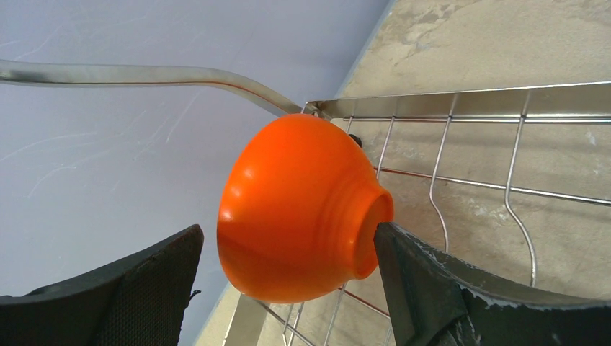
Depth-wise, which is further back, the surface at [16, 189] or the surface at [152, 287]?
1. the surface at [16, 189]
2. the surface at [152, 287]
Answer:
1.
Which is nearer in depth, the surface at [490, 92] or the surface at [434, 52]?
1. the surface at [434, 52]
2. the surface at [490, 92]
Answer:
2.
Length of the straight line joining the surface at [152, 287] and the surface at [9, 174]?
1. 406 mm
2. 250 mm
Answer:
2.
